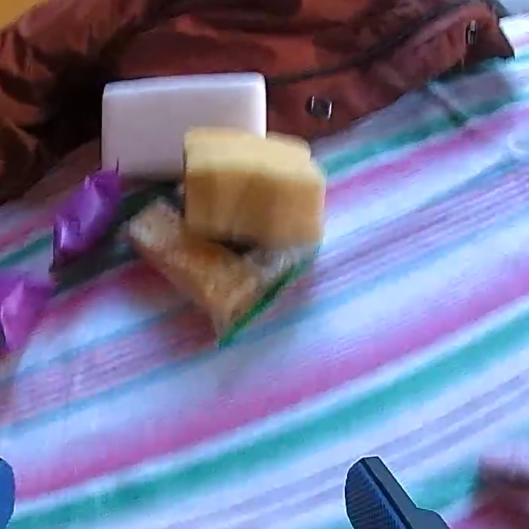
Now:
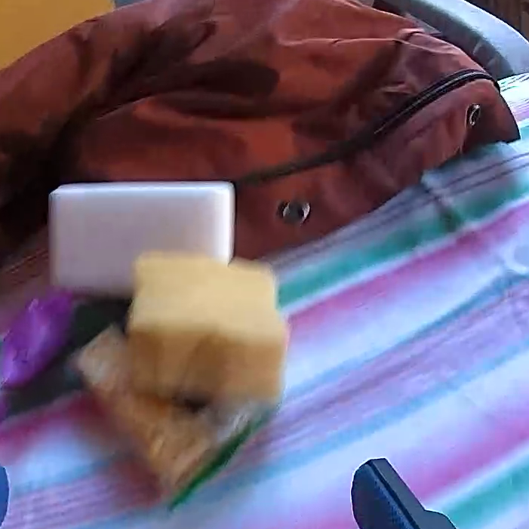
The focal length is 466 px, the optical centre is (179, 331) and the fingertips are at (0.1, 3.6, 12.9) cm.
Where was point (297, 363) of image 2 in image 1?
[332, 222]
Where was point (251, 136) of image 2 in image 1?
[279, 48]
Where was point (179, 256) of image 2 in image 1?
[223, 129]
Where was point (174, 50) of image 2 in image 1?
out of view
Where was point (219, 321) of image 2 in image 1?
[265, 164]
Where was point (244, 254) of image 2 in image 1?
[279, 131]
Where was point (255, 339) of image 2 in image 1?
[296, 182]
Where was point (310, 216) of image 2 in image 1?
[333, 113]
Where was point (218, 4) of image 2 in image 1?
out of view
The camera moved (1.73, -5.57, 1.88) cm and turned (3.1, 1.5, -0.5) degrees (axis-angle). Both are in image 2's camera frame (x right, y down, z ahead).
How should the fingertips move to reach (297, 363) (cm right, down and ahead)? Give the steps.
Same point in image 1: (332, 222)
Lens distortion: noticeable, but triangulation still works here
Corrected for the turn = (332, 222) rotated by (-3.1, -1.5, 0.5) degrees = (318, 250)
Parallax in y = 250 - 363 = -113 px
Pixels from centre = 250 - 331 = -81 px
Depth = (focal length × move down - pixels from centre × move ahead) / parallax = (466 × (-5.57) - (-81) × 1.88) / (-113) = (-2595.62 - (-152.28)) / (-113) = -2443.34 / (-113) = 21.6 cm
Right of the camera ≈ 5.7 cm
Down from the camera ≈ 1.5 cm
From the fingertips = (right, down, depth) - fingertips = (5.7, 1.5, 21.6) - (0.1, 3.6, 12.9) = (5.6, -2.1, 8.7) cm
Would the fingertips close on that exact spot? no
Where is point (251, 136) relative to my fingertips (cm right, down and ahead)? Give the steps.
Same point in image 1: (279, 48)
Lens distortion: too large to triangulate
Estimated depth ≈ 23.8 cm
Right of the camera ≈ 4.0 cm
Down from the camera ≈ -10.7 cm
From the fingertips = (right, down, depth) - fingertips = (4.0, -10.7, 23.8) - (0.1, 3.6, 12.9) = (3.9, -14.3, 10.9) cm
Would the fingertips close on that exact spot? no
